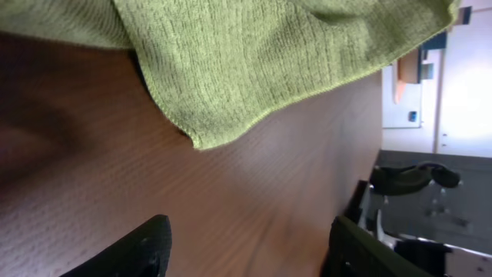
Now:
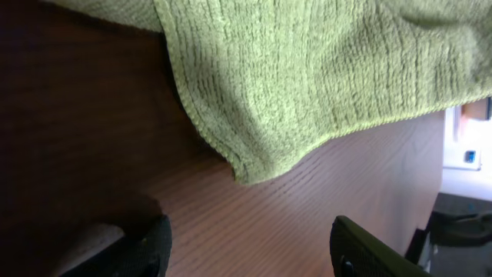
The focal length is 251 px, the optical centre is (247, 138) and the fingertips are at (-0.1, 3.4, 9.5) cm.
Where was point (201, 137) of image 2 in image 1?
[167, 118]
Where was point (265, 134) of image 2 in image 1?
[216, 112]
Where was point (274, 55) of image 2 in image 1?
[216, 53]
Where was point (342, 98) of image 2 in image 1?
[276, 80]
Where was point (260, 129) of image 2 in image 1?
[211, 109]
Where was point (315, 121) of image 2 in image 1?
[257, 99]
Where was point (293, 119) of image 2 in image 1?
[238, 99]
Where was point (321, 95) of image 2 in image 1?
[260, 78]
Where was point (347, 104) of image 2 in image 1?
[280, 83]
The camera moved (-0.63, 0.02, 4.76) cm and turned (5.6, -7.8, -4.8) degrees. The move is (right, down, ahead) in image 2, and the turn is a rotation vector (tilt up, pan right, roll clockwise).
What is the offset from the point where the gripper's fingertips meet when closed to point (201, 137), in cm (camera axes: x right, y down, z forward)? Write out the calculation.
Same point in image 1: (167, 118)
Lens distortion: small
Without the rotation = (167, 118) rotated by (-5.6, 7.8, 4.8) degrees = (204, 138)
Shift in x = 204 - 201 = 3 px, too small to triangulate
Estimated depth: about 11.0 cm
Right of the camera = (x - centre x) * depth / focal length = (201 - 247) * 11.0 / 251 = -2.0 cm
Down from the camera = (y - centre y) * depth / focal length = (137 - 138) * 11.0 / 251 = 0.0 cm
Offset = (right, down, depth) - fingertips = (-2.0, 0.0, 11.0) - (-0.1, 3.4, 9.5) = (-1.9, -3.4, 1.5) cm
Between the fingers? no
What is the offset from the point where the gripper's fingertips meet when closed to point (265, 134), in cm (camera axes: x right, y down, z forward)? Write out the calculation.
Same point in image 1: (216, 112)
Lens distortion: small
Without the rotation = (216, 112) rotated by (-5.6, 7.8, 4.8) degrees = (252, 136)
Shift in x = 252 - 265 = -13 px
Pixels from centre = 252 - 247 = 5 px
Depth = (focal length * move right - pixels from centre * move ahead) / shift = (251 * (-0.63) - 5 * 4.76) / (-13) = (-158.13 - 23.8) / (-13) = -181.93 / (-13) = 14.0 cm
Right of the camera = (x - centre x) * depth / focal length = (265 - 247) * 14.0 / 251 = 1.0 cm
Down from the camera = (y - centre y) * depth / focal length = (134 - 138) * 14.0 / 251 = -0.2 cm
Offset = (right, down, depth) - fingertips = (1.0, -0.2, 14.0) - (-0.1, 3.4, 9.5) = (1.1, -3.6, 4.5) cm
Between the fingers? no
